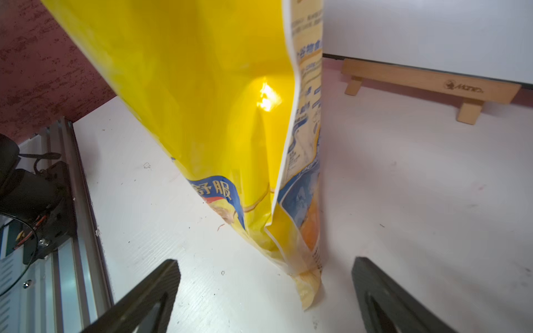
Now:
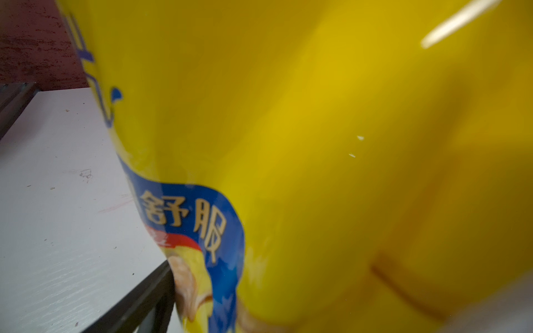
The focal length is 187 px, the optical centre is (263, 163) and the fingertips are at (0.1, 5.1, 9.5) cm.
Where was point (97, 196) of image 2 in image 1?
[162, 175]
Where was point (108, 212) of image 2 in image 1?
[173, 181]
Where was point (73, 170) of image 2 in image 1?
[139, 166]
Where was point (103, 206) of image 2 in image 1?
[168, 179]
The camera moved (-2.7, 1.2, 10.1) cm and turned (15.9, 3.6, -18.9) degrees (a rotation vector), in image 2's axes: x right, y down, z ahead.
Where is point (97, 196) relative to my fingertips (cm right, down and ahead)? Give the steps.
Same point in image 1: (162, 175)
Lens distortion: small
Corrected for the turn = (162, 175) rotated by (-15.9, -3.6, 18.9) degrees = (136, 191)
Shift in x = 136 - 97 = 39 px
Pixels from centre = 136 - 263 = -127 px
Depth = (focal length × move right - pixels from centre × move ahead) / shift = (187 × (-2.7) - (-127) × 10.1) / 39 = (-504.9 - (-1282.7)) / 39 = 777.8 / 39 = 19.9 cm
Right of the camera ≈ -17.7 cm
Down from the camera ≈ 3.3 cm
From the fingertips = (right, down, depth) - fingertips = (-17.7, 3.3, 19.9) - (0.1, 5.1, 9.5) = (-17.8, -1.8, 10.4) cm
Would closing now pinch that exact spot? no
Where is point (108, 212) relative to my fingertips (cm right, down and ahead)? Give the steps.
Same point in image 1: (173, 181)
Lens distortion: small
Corrected for the turn = (173, 181) rotated by (-15.9, -3.6, 18.9) degrees = (144, 201)
Shift in x = 144 - 108 = 36 px
Pixels from centre = 144 - 263 = -119 px
Depth = (focal length × move right - pixels from centre × move ahead) / shift = (187 × (-2.7) - (-119) × 10.1) / 36 = (-504.9 - (-1201.9)) / 36 = 697 / 36 = 19.4 cm
Right of the camera ≈ -16.2 cm
Down from the camera ≈ 4.7 cm
From the fingertips = (right, down, depth) - fingertips = (-16.2, 4.7, 19.4) - (0.1, 5.1, 9.5) = (-16.3, -0.4, 9.9) cm
Would closing now pinch that exact spot? no
